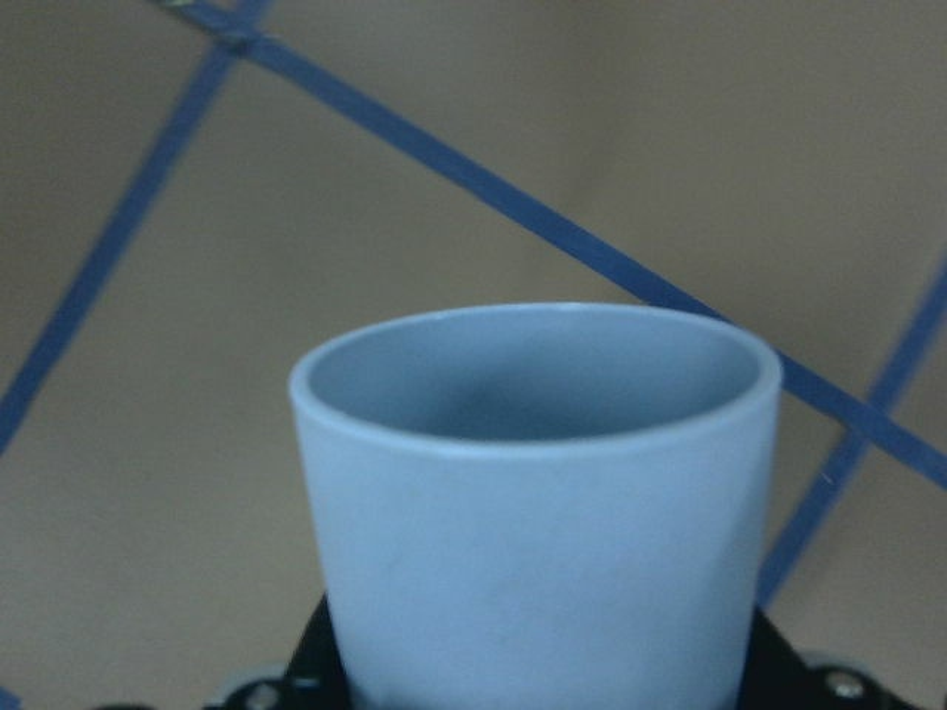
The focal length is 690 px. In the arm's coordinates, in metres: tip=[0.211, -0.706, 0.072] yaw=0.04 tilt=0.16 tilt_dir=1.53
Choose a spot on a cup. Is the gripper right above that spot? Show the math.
Cup: pixel (537, 477)
Going straight down, the gripper lands at: (527, 602)
Gap right in the picture ≈ -0.002 m
Gap up in the picture ≈ 0.035 m
Picture right, in the arm's axes = (cos(yaw), sin(yaw)) = (cos(0.04), sin(0.04)) = (0.999, 0.040)
Picture up, in the arm's axes = (-sin(yaw), cos(yaw)) = (-0.040, 0.999)
Move = gap right × picture right + gap up × picture up = -0.002 × (0.999, 0.040) + 0.035 × (-0.040, 0.999) = (-0.003, 0.035) m
Goal = tip + move = (0.211, -0.706) + (-0.003, 0.035) = (0.208, -0.671) m
Length of the move = √((-0.003)² + 0.035²) = 0.035 m
Lined up (within 0.02 m)? 0.035 ≥ 0.02, so no
